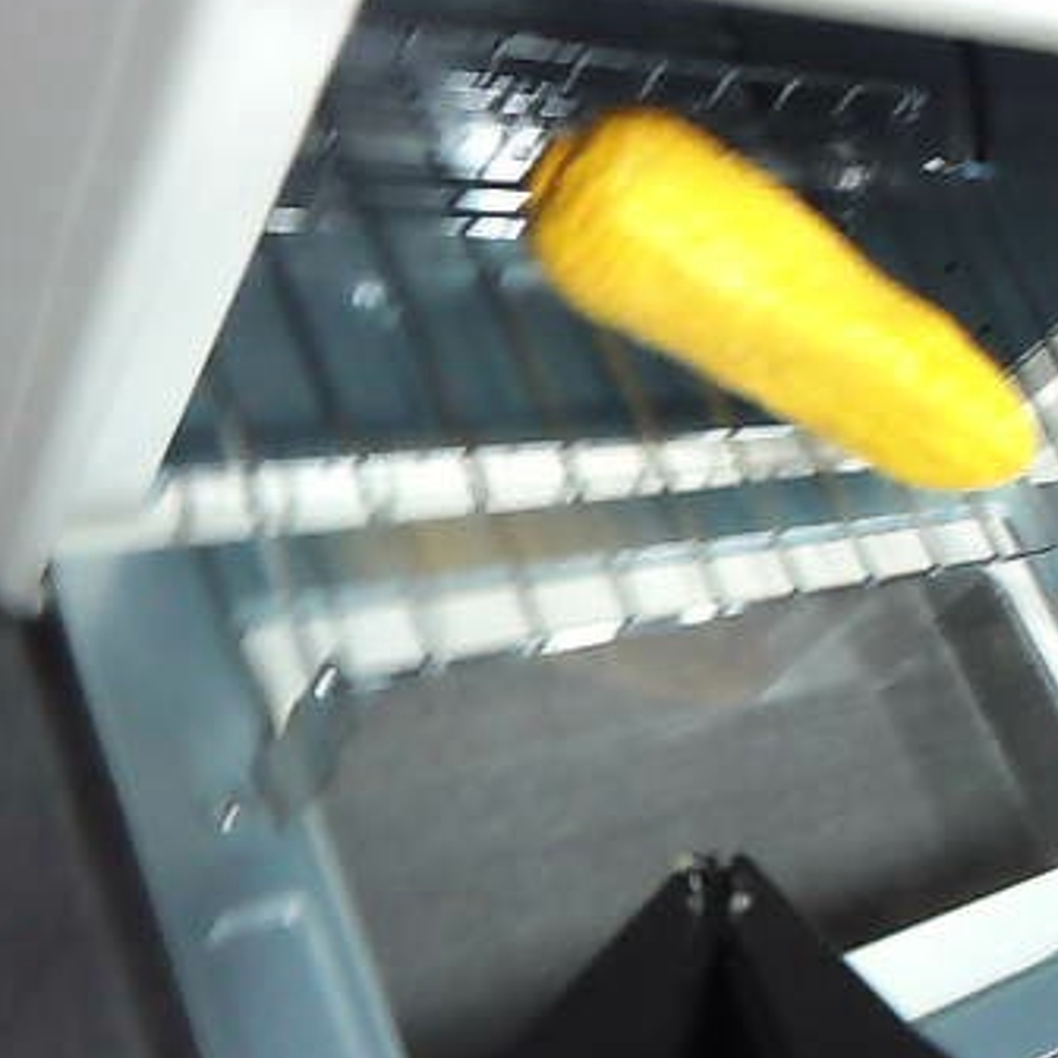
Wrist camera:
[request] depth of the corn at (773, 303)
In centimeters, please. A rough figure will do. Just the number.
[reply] 30
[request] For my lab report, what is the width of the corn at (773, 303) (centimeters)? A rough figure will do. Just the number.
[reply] 4
